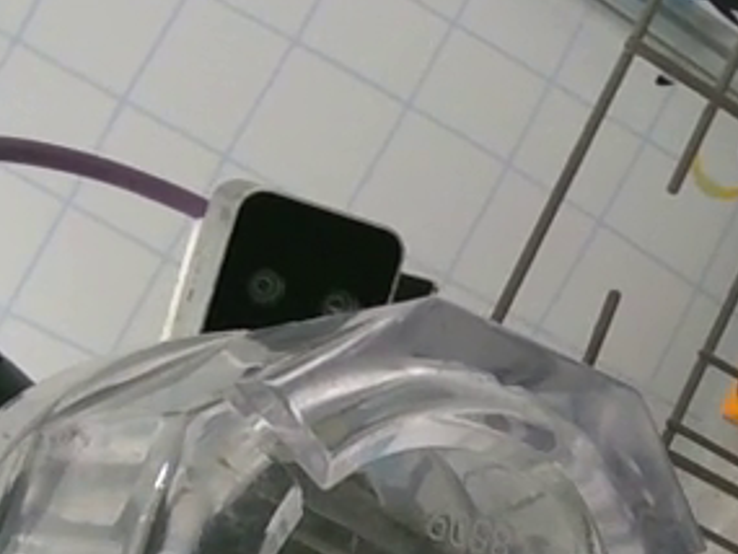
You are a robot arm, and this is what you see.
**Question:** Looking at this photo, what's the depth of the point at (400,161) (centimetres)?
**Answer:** 72.7

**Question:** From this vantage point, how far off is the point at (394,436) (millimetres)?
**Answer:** 87

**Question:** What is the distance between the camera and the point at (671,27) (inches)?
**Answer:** 28.7

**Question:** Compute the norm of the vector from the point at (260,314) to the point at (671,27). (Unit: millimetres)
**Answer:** 585

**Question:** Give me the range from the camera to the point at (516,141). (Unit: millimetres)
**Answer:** 738

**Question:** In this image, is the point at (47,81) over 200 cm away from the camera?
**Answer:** no

